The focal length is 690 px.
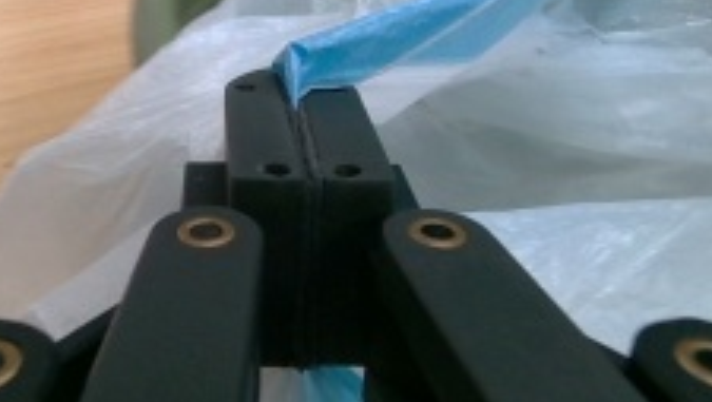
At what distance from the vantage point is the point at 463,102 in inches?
5.81

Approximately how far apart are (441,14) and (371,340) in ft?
0.252

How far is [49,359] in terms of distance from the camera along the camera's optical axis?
59mm

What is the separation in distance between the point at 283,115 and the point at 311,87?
0.016 m

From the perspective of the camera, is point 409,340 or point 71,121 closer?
point 409,340

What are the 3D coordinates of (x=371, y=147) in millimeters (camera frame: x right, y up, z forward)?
(2, 7, 96)

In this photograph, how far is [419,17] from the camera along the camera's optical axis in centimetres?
13.5

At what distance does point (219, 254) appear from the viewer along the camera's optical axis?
0.073m

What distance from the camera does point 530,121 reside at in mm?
149

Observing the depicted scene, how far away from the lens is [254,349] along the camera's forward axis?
0.204 feet

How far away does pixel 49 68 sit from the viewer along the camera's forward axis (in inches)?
15.64

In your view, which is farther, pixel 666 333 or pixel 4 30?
pixel 4 30

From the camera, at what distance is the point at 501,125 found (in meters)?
0.149

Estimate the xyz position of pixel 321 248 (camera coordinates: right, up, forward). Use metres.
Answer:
(-0.005, -0.006, 0.089)

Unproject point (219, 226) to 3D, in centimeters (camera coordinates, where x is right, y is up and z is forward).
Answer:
(-1.6, -0.3, 7.8)

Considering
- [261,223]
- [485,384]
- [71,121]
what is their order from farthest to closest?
[71,121] → [261,223] → [485,384]

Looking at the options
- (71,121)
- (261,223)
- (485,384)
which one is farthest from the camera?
(71,121)

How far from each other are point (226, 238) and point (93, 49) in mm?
398

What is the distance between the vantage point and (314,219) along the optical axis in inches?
3.48

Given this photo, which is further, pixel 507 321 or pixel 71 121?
pixel 71 121

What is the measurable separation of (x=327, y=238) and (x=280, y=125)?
0.066 feet

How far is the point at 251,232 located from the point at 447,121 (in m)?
0.079
